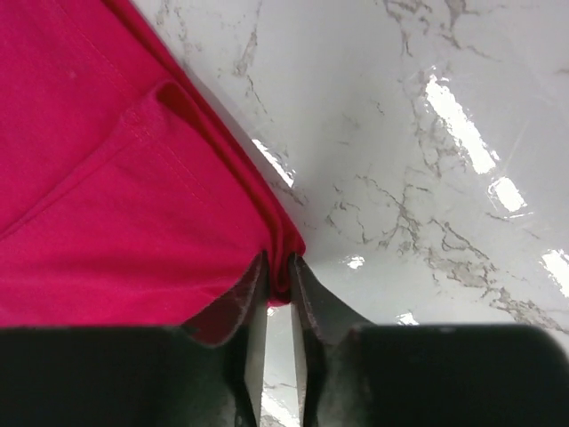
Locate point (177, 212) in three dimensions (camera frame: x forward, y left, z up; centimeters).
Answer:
(15.0, 4.6, 0.1)

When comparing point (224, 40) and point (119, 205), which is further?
point (119, 205)

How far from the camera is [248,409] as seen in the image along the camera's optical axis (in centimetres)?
7.1

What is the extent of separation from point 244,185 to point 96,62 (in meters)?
0.072

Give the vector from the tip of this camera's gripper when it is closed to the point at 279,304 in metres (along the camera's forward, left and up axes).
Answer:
(0.013, 0.000, -0.021)

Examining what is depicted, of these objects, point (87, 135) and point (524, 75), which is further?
point (87, 135)

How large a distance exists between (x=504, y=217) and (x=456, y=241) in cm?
1.8

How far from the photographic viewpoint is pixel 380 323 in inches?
6.25

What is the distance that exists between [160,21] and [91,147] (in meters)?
0.061

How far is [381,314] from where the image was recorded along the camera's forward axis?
15.7 cm

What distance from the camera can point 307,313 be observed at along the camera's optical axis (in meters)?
0.085

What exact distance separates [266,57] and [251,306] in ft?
0.272

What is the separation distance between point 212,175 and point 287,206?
33 mm

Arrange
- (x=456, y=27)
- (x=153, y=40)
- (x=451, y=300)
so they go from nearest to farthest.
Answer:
1. (x=456, y=27)
2. (x=153, y=40)
3. (x=451, y=300)

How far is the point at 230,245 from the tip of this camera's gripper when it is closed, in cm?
2.2

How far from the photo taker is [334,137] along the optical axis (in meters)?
0.126

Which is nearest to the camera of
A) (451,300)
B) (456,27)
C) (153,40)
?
(456,27)

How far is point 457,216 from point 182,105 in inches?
4.35

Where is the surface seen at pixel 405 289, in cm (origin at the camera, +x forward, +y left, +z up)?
(14.8, -5.2, -3.2)

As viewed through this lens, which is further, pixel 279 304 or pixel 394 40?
pixel 279 304

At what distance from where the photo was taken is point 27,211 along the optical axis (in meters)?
0.171

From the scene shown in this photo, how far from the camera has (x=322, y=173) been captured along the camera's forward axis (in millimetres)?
133

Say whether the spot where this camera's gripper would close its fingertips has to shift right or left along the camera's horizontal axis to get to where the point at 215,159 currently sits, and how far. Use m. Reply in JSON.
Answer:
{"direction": "left", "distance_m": 0.025}

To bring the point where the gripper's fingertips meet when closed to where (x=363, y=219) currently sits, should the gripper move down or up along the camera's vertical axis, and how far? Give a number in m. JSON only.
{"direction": "up", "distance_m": 0.019}

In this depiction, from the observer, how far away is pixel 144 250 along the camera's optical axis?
16.2cm

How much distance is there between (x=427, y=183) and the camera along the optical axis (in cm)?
12.5

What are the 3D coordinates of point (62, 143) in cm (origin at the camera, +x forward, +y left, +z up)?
(15.0, 9.6, 3.1)
